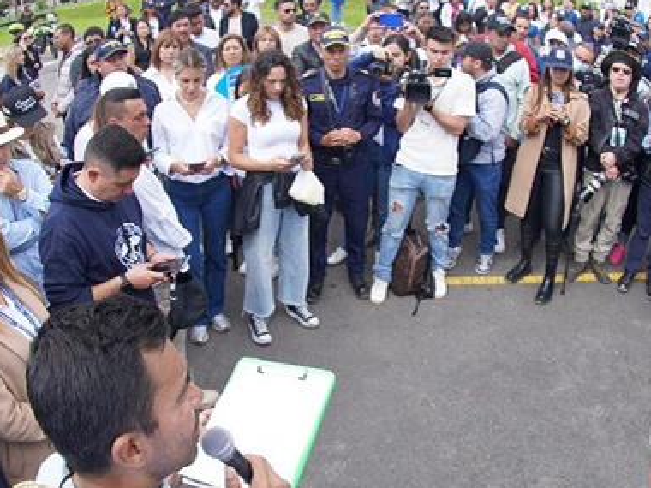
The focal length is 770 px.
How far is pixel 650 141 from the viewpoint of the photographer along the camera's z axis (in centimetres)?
568

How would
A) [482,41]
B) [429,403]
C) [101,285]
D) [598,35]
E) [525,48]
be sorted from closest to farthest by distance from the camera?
[101,285] → [429,403] → [482,41] → [525,48] → [598,35]

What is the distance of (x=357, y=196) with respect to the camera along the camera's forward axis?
5.77 metres

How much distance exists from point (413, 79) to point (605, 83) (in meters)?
1.79

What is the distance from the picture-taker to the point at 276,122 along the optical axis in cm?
501

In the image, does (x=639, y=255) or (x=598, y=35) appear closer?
(x=639, y=255)

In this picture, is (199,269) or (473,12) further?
(473,12)

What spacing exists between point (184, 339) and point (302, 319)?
857 mm

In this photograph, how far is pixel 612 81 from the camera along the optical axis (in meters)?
5.86

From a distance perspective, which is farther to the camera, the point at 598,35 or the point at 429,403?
the point at 598,35

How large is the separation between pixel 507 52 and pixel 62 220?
4830 mm

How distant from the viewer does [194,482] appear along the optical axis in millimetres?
2066

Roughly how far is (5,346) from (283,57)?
2800 mm

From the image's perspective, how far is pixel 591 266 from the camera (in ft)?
21.1

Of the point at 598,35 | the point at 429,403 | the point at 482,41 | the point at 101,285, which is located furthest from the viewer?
the point at 598,35

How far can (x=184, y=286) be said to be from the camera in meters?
4.24

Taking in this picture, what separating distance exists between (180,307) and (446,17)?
44.4ft

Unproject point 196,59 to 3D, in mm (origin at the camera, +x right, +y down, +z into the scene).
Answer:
(-834, -1192, 4936)

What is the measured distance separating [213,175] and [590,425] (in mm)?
2810

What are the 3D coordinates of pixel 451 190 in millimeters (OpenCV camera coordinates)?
(941, -397, 5720)

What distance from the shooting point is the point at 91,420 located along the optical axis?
5.24 feet

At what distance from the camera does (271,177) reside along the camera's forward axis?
5068mm

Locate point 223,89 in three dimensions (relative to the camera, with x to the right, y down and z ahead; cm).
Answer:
(-85, -129, 642)
